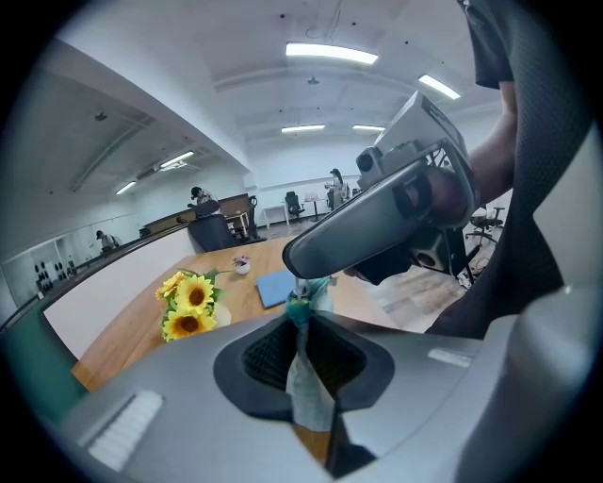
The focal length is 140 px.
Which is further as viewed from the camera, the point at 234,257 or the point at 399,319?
the point at 399,319

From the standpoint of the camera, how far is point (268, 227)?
5.055 metres

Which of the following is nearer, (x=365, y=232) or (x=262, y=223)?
(x=365, y=232)

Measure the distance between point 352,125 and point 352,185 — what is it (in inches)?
84.72

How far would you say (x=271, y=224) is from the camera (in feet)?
17.098

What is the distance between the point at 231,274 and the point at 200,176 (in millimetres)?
5451

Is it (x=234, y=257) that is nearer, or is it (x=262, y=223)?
(x=234, y=257)

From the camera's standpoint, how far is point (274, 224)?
523.4 centimetres

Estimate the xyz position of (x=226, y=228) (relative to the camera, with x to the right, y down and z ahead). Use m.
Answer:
(-0.839, -0.133, 1.488)

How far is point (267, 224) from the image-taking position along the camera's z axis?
16.540 feet

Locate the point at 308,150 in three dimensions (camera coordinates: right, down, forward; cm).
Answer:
(26.4, -325.5, 462.2)

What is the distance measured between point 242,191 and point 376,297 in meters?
4.953

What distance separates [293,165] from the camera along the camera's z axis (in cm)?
472.8

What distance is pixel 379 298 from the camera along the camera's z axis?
1.288 meters

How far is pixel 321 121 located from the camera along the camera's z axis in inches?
146.70

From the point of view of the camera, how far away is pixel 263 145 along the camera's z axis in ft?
14.436

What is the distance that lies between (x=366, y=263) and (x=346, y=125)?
19.136 ft
